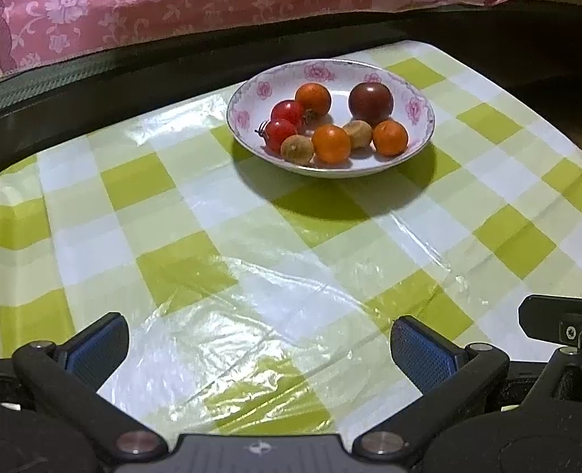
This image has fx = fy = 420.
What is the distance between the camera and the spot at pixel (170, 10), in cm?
35.9 centimeters

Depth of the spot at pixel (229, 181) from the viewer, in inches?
13.3 inches

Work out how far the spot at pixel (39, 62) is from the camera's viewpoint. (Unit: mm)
331 millimeters

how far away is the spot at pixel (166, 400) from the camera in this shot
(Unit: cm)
21.2 centimeters

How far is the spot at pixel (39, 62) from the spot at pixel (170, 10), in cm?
14.3 centimeters

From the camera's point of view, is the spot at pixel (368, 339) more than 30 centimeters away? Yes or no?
No

